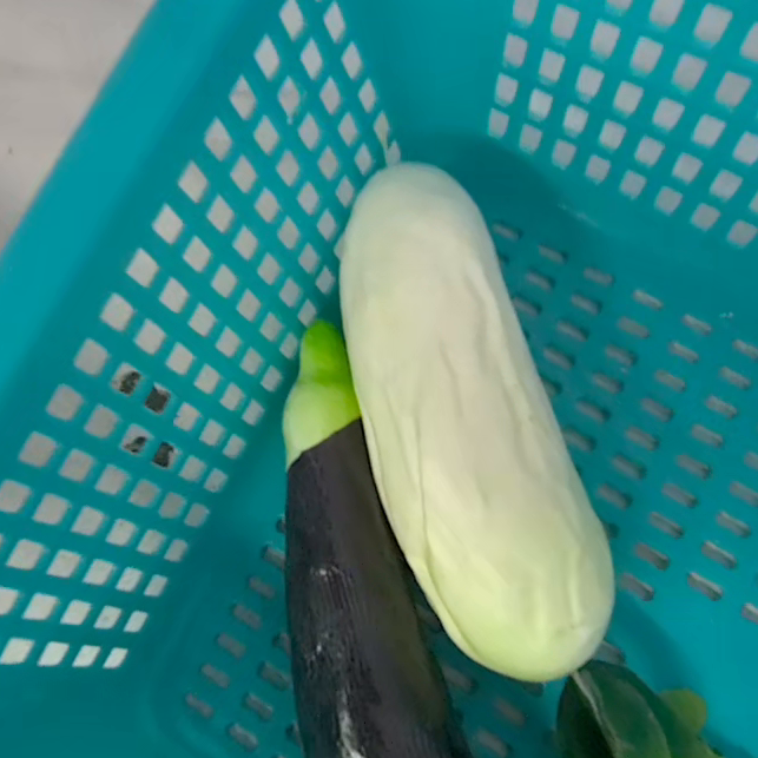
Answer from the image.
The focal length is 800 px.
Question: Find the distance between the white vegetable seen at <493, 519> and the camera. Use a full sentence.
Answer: From where the picture was taken, the white vegetable seen at <493, 519> is about 18.4 cm away.

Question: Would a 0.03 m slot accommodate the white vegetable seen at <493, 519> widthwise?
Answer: No

